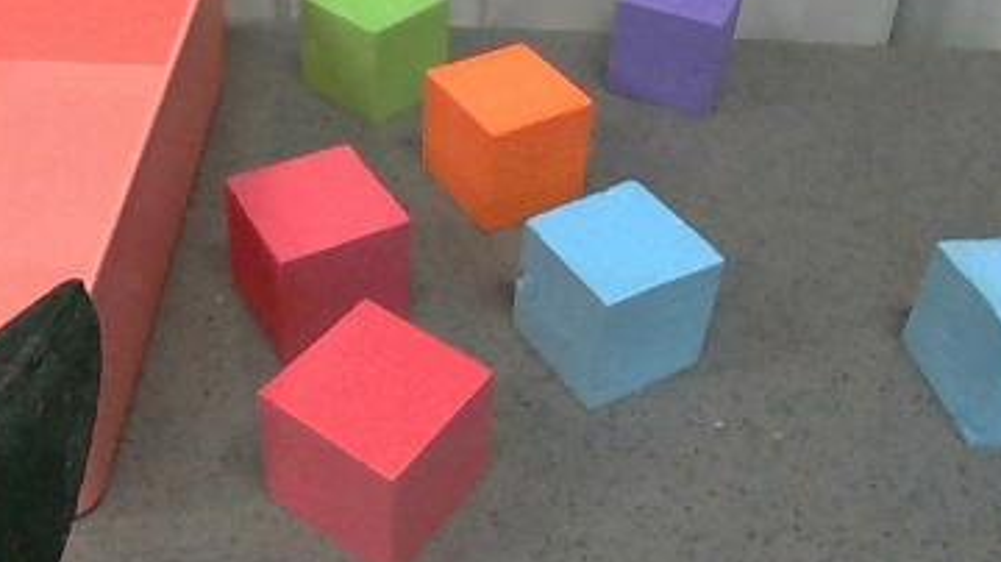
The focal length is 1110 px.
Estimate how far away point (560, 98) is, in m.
0.54
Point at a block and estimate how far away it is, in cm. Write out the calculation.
Location: (376, 424)
Endpoints: (310, 522), (437, 339)
Size in the image = √((437 - 310)² + (522 - 339)²) = 223 px
Actual size ≈ 7.9 cm
Depth = focal length × actual size / size in the image = 1110 × 7.9 / 223 = 39.3 cm
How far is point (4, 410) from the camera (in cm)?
8.0
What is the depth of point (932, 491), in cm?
43.3
